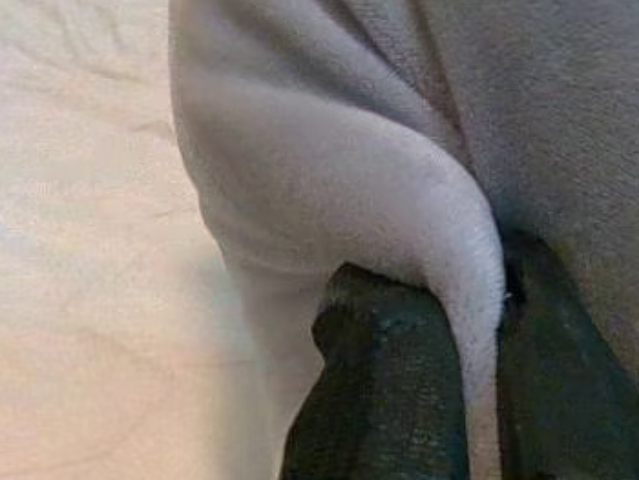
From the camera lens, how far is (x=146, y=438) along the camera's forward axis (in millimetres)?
369

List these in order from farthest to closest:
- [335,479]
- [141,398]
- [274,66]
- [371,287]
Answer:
[141,398], [274,66], [371,287], [335,479]

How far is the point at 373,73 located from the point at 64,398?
0.334 m

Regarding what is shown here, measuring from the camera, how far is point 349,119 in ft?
0.315

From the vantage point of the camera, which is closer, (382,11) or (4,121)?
(382,11)

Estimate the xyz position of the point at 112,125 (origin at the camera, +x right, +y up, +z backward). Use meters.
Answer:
(-0.161, 0.090, -0.612)

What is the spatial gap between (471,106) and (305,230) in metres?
0.026

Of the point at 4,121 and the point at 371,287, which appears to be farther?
the point at 4,121

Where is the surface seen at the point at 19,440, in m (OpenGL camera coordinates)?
(-0.137, -0.093, -0.367)

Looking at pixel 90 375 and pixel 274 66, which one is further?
pixel 90 375

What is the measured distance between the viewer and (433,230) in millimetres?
81

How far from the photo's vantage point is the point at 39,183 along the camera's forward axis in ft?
1.772

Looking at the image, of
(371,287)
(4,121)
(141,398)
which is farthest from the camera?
(4,121)

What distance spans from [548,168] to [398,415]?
38 millimetres

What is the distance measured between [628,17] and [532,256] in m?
0.029

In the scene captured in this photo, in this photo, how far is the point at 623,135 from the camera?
82mm

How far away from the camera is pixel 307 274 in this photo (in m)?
0.100

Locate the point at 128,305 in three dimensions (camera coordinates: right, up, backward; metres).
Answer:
(-0.106, -0.037, -0.441)

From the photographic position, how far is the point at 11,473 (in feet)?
1.157

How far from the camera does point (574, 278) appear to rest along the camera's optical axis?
0.284ft

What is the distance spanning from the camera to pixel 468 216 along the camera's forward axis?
8.2 cm

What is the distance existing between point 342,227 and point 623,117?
3.5 cm
